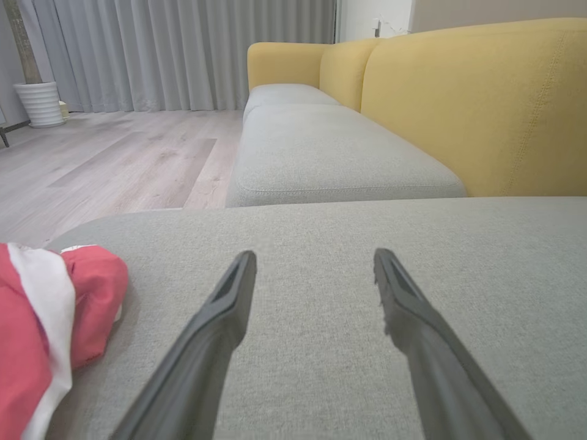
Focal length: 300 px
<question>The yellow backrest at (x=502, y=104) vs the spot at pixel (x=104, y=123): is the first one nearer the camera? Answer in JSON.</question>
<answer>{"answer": true}</answer>
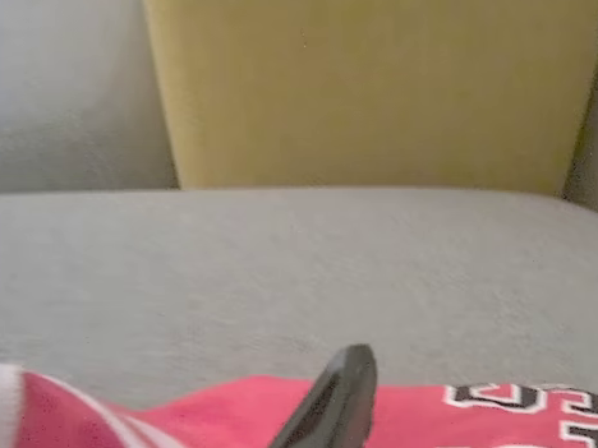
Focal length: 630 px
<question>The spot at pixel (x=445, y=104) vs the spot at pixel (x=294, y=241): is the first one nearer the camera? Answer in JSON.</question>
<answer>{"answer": false}</answer>
